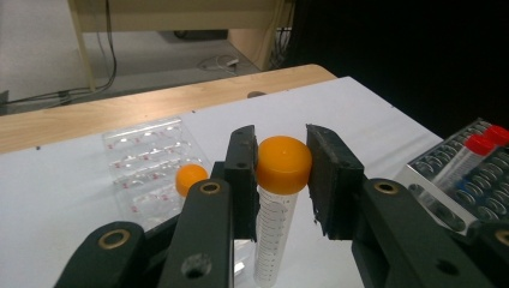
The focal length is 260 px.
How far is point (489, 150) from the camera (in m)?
0.248
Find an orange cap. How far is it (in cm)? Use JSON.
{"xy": [283, 167], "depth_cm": 9.3}
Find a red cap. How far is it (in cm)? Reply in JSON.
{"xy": [479, 144], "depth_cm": 24.9}
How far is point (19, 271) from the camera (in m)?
0.215
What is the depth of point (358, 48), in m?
1.167
